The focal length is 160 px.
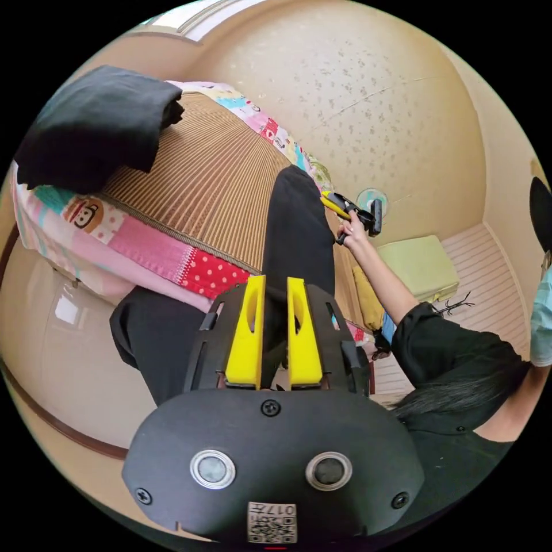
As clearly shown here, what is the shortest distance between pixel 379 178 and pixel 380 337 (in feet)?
5.80

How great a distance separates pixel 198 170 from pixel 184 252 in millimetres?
231

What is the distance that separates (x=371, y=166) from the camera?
4.536 ft

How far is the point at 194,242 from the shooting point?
9.73 inches

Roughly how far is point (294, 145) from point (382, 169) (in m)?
1.07

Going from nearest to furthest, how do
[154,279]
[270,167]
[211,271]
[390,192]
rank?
1. [154,279]
2. [211,271]
3. [270,167]
4. [390,192]

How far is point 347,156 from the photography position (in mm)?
1338

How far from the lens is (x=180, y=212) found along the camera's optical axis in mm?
243

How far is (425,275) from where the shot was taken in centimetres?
187.2

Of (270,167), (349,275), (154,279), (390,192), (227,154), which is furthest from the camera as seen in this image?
(390,192)

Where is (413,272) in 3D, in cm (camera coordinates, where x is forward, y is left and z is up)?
(199.7, -205.5, 13.1)

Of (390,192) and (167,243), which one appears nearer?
(167,243)

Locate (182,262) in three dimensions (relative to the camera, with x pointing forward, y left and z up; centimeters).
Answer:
(22.8, 15.1, 2.9)

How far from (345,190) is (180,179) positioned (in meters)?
1.96

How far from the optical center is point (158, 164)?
22.9cm

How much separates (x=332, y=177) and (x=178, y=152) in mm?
1771

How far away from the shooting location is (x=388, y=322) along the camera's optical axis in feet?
2.82

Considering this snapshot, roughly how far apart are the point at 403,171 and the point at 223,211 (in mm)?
2209

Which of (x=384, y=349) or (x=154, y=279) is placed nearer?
(x=154, y=279)

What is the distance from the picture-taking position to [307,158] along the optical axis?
4.336 feet

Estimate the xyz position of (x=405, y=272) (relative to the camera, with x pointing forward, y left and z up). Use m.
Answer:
(2.081, -1.940, 0.140)

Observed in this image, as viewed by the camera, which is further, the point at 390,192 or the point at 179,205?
the point at 390,192

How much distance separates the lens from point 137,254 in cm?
17.3
